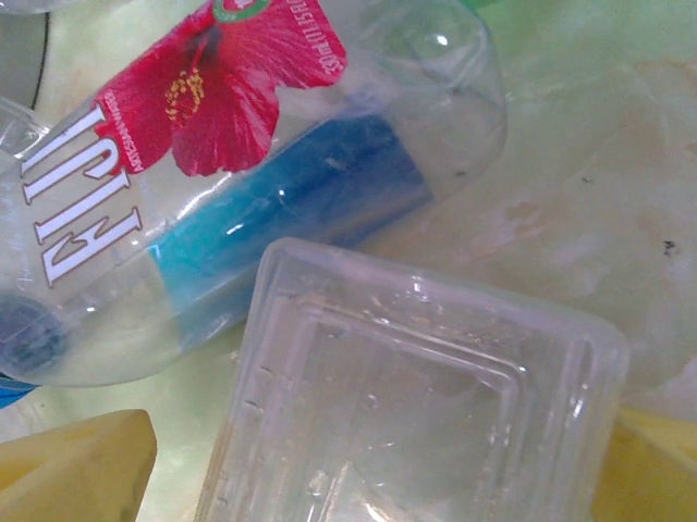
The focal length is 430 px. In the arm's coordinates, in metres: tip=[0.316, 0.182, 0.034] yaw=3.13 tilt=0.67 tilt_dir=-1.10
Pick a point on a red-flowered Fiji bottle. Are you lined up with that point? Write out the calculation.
Red-flowered Fiji bottle: at (218, 196)
Spot straight below the gripper: (359, 427)
Offset right in the image ≈ -0.015 m
Offset up in the image ≈ 0.046 m
Image right, in the arm's axes = (cos(yaw), sin(yaw)) = (cos(3.13), sin(3.13)) = (-1.000, 0.012)
Image up, in the arm's axes = (-sin(yaw), cos(yaw)) = (-0.012, -1.000)
Move = offset right × image right + offset up × image up = -0.015 × (-1.000, 0.012) + 0.046 × (-0.012, -1.000) = (0.014, -0.046) m
New position = tip + move = (0.316, 0.182) + (0.014, -0.046) = (0.330, 0.136) m
Distance to move = √(0.014² + (-0.046)²) = 0.048 m
Lined up (within 0.02 m)? 0.048 ≥ 0.02, so no
